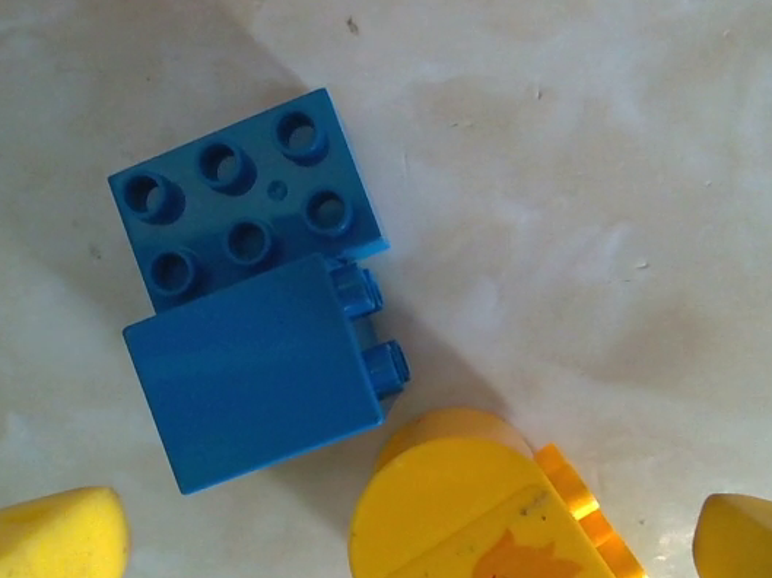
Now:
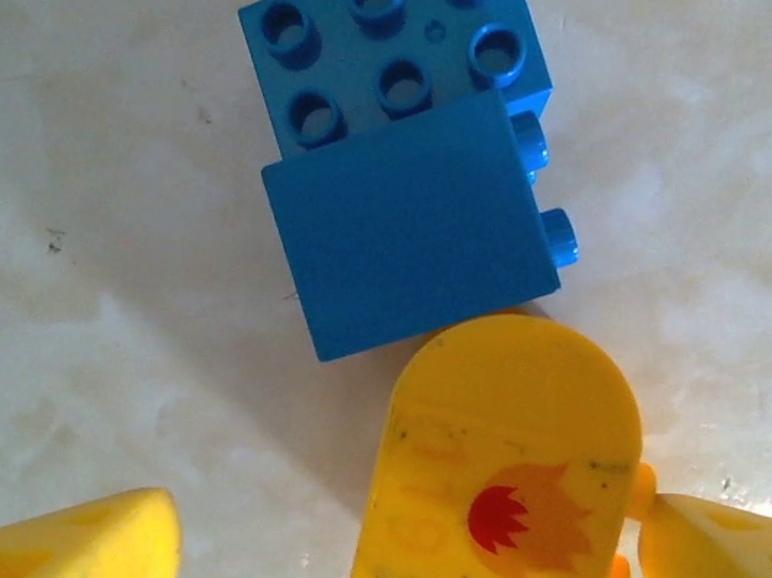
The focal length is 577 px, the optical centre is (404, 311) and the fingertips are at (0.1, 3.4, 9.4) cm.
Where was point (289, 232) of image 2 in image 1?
[149, 384]
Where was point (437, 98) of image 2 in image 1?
[278, 250]
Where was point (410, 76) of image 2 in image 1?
[258, 230]
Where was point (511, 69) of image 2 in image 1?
[341, 223]
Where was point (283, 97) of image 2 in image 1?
[150, 254]
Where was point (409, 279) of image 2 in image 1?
[256, 420]
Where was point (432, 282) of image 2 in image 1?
[275, 421]
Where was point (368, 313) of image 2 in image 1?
[223, 451]
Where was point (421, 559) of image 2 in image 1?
out of view
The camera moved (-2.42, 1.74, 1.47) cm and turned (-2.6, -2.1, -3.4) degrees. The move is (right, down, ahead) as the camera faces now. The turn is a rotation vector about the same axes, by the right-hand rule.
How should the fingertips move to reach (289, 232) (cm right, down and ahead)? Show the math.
Match in image 1: (149, 384)
Lens distortion: small
With the camera's turn undone = (149, 384) rotated by (2.6, 2.1, 3.4) degrees = (172, 342)
Disparity in x = 172 - 289 = -117 px
Pixels from centre = 172 - 404 = -232 px
Depth = (focal length * move right - pixels from centre * move ahead) / disparity = (577 * (-2.42) - (-232) * 1.47) / (-117) = (-1396.34 - (-341.04)) / (-117) = -1055.3 / (-117) = 9.0 cm
Right of the camera = (x - centre x) * depth / focal length = (289 - 404) * 9.0 / 577 = -1.8 cm
Down from the camera = (y - centre y) * depth / focal length = (232 - 311) * 9.0 / 577 = -1.2 cm
From the fingertips = (right, down, depth) - fingertips = (-1.8, -1.2, 9.0) - (0.1, 3.4, 9.4) = (-1.9, -4.6, -0.4) cm
If I closed now, would that point be between the fingertips? no
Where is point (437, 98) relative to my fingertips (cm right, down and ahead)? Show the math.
Match in image 1: (278, 250)
Lens distortion: small
With the camera's turn undone = (278, 250) rotated by (2.6, 2.1, 3.4) degrees = (304, 217)
Disparity in x = 304 - 437 = -133 px
Pixels from centre = 304 - 404 = -100 px
Depth = (focal length * move right - pixels from centre * move ahead) / disparity = (577 * (-2.42) - (-100) * 1.47) / (-133) = (-1396.34 - (-147)) / (-133) = -1249.34 / (-133) = 9.4 cm
Right of the camera = (x - centre x) * depth / focal length = (437 - 404) * 9.4 / 577 = 0.5 cm
Down from the camera = (y - centre y) * depth / focal length = (98 - 311) * 9.4 / 577 = -3.5 cm
From the fingertips = (right, down, depth) - fingertips = (0.5, -3.5, 9.4) - (0.1, 3.4, 9.4) = (0.4, -6.9, 0.0) cm
If I closed now, would that point be between the fingertips? no
